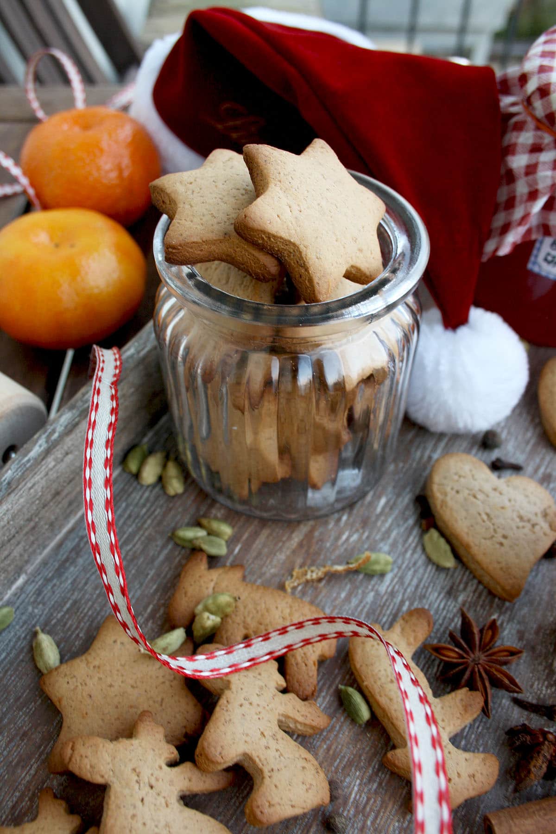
Query: Which is further into the scene, the glass jar or the mandarin orange @ (91, 162)? Answer in JSON.
Result: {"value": "mandarin orange"}
Query: Please give distance of the white pom pom on hat @ (467, 374) from the glass jar @ (292, 379). Report lengths in millimeters. Answer in JSON.
Result: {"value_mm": 100}
Query: Estimate how far the star-shaped cookie @ (312, 217) lies from the mandarin orange @ (91, 162) in the physical scene. Report lengths in millimeters. Answer in JSON.
Result: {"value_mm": 190}
Query: Compare the red santa hat @ (371, 138) with the spot at (303, 262): which one is closer to the camera? Answer in JSON.
Result: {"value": "spot at (303, 262)"}
Query: What's the depth to the star-shaped cookie @ (312, 217) in millimeters? Answer in JSON.
Result: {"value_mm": 308}
Query: Which of these is closer to the viewer: the spot at (207, 305) or the spot at (246, 106)? Answer in JSON.
Result: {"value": "spot at (207, 305)"}
Query: Distance of the white pom pom on hat @ (467, 374) from the lens in millimeters? Answer in JSON.
Result: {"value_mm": 401}
Query: Could you check if the spot at (11, 595) is closer to the camera than 200 mm? Answer in JSON.
Result: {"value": false}
